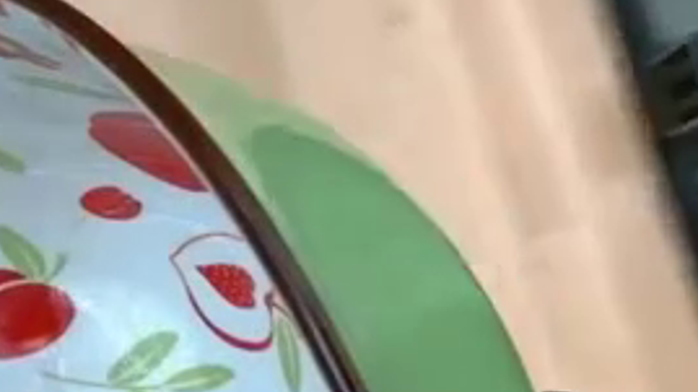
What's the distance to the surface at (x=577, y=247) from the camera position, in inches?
roughly 17.4 in
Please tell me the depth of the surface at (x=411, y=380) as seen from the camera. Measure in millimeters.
roughly 73 mm
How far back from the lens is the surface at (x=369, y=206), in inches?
roughly 3.5 in
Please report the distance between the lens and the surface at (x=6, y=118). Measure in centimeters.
roughly 14.3 cm
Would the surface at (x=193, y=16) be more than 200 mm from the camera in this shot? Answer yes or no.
yes
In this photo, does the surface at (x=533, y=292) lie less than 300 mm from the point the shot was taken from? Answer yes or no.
no
